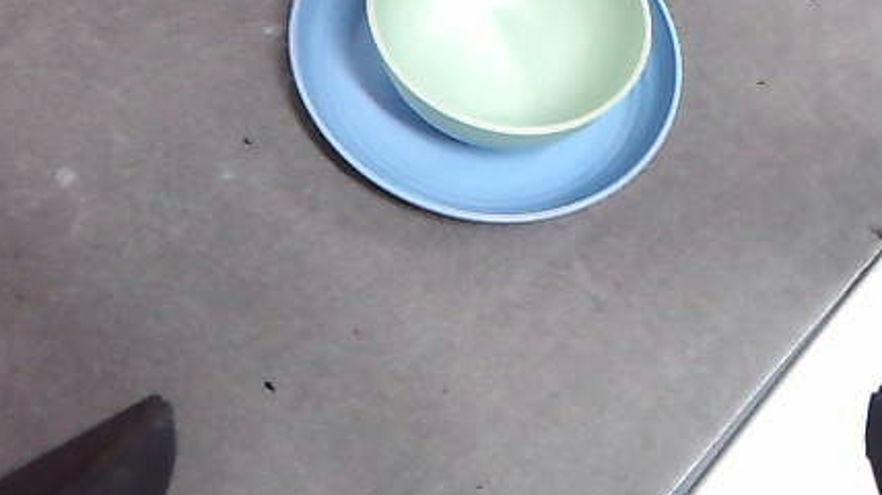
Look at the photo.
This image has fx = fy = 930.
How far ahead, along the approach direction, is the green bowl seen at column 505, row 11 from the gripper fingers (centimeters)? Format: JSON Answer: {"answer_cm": 40.2}
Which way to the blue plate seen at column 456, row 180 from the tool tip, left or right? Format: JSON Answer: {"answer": "left"}
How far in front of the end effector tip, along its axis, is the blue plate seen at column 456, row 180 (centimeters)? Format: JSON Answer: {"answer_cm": 31.9}
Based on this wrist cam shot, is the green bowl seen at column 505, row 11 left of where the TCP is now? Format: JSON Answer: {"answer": true}
